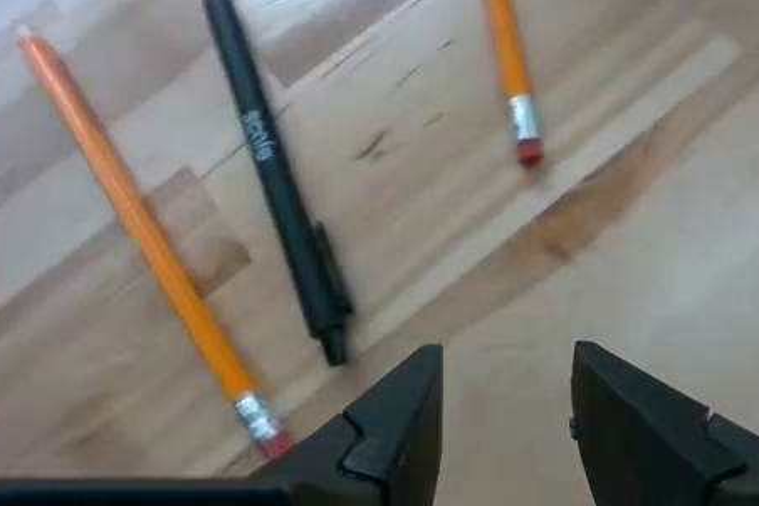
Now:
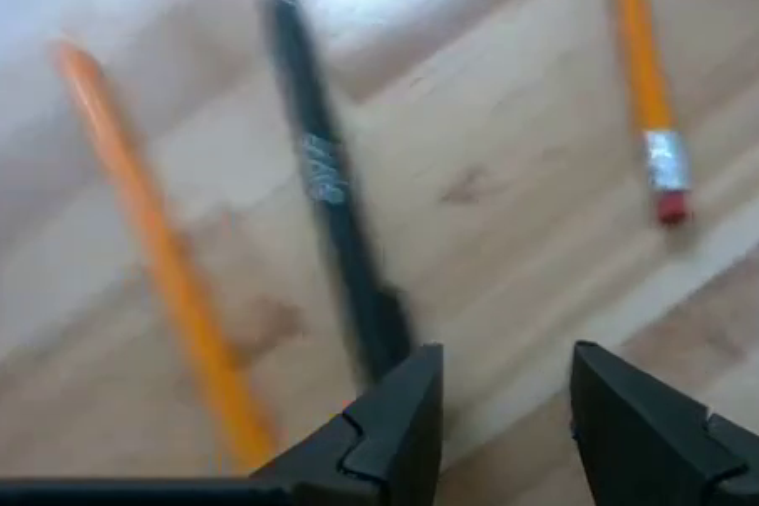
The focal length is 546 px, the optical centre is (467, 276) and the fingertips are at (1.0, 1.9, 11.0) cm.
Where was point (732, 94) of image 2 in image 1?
[572, 67]
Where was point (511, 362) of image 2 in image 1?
[404, 277]
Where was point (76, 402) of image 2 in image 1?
[70, 331]
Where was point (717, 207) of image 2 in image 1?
[559, 151]
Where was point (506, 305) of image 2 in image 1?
[403, 233]
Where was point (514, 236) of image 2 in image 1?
[411, 181]
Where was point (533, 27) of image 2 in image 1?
[424, 21]
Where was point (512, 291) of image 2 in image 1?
[408, 223]
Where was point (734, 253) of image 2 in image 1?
[567, 185]
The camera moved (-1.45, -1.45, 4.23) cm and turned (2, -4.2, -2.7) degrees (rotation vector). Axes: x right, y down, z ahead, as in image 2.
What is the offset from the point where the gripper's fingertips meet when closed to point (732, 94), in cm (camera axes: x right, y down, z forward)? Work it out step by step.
In image 1: (572, 67)
Lens distortion: small
Corrected for the turn = (572, 67) rotated by (-2, 4.2, 2.7) degrees = (622, 91)
Parallax in x = 622 - 732 = -110 px
Pixels from centre = 622 - 467 = 155 px
Depth = (focal length * move right - pixels from centre * move ahead) / parallax = (546 * (-1.45) - 155 * 4.23) / (-110) = (-791.7 - 655.65) / (-110) = -1447.35 / (-110) = 13.2 cm
Right of the camera = (x - centre x) * depth / focal length = (732 - 467) * 13.2 / 546 = 6.4 cm
Down from the camera = (y - centre y) * depth / focal length = (94 - 276) * 13.2 / 546 = -4.4 cm
From the fingertips = (right, down, depth) - fingertips = (6.4, -4.4, 13.2) - (1.0, 1.9, 11.0) = (5.4, -6.3, 2.2) cm
Would closing now pinch that exact spot? no
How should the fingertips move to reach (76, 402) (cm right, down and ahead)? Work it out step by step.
In image 1: (70, 331)
Lens distortion: small
Corrected for the turn = (70, 331) rotated by (-2, 4.2, 2.7) degrees = (125, 330)
Parallax in y = 330 - 402 = -72 px
Pixels from centre = 330 - 276 = 54 px
Depth = (focal length * move down - pixels from centre * move ahead) / parallax = (546 * (-1.45) - 54 * 4.23) / (-72) = (-791.7 - 228.42) / (-72) = -1020.12 / (-72) = 14.2 cm
Right of the camera = (x - centre x) * depth / focal length = (76 - 467) * 14.2 / 546 = -10.2 cm
Down from the camera = (y - centre y) * depth / focal length = (402 - 276) * 14.2 / 546 = 3.3 cm
From the fingertips = (right, down, depth) - fingertips = (-10.2, 3.3, 14.2) - (1.0, 1.9, 11.0) = (-11.2, 1.4, 3.2) cm
Would closing now pinch that exact spot? no
